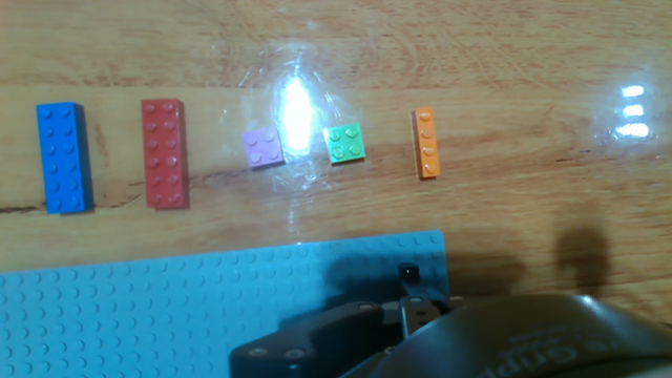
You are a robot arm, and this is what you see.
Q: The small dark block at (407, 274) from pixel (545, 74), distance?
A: roughly 11.8 centimetres
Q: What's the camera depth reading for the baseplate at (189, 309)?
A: About 21.9 centimetres.
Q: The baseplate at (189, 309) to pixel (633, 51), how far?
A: I'd say 24.6 centimetres.
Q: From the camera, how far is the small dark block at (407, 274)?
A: Somewhere near 21.8 centimetres.
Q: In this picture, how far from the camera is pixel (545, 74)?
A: Around 23.1 centimetres.
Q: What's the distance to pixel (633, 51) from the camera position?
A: The depth is 23.4 centimetres.
